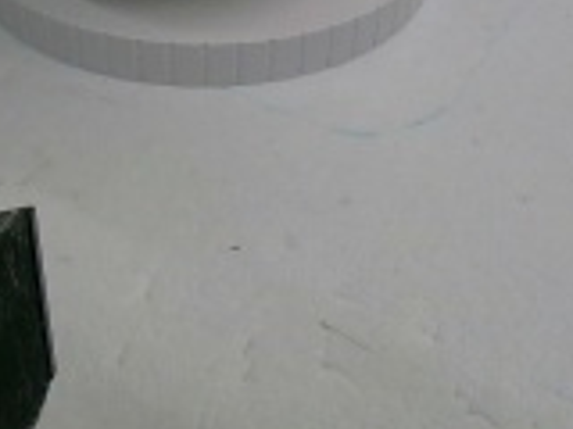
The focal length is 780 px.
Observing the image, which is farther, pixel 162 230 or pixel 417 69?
pixel 417 69

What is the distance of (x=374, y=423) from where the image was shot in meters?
0.16

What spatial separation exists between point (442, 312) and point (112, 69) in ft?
0.41

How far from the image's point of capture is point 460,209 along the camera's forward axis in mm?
211

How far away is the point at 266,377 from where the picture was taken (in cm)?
17.0

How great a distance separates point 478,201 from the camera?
0.702ft

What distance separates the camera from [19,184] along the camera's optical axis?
0.21 metres

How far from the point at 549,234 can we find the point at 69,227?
125 millimetres

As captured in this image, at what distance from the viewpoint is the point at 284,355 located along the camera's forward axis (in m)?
0.17

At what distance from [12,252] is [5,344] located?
0.01 m

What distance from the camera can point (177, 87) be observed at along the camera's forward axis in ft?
0.79

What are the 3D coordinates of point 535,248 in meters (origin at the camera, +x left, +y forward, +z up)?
(-0.064, 0.203, -0.009)

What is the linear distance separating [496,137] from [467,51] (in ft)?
0.14

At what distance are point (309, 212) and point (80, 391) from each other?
0.251ft

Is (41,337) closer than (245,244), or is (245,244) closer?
(41,337)

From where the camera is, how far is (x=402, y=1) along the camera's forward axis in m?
0.27

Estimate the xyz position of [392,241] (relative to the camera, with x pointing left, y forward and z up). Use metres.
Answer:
(-0.027, 0.201, -0.007)

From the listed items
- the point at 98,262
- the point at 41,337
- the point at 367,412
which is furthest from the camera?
the point at 98,262

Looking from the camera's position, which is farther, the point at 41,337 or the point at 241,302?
the point at 241,302

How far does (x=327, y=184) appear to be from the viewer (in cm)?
21.5

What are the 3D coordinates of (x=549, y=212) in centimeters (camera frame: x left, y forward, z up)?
(-7.1, 21.3, 0.0)

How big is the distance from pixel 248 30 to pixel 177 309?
0.326 feet

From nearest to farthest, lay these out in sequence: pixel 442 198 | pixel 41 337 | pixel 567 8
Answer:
pixel 41 337 < pixel 442 198 < pixel 567 8
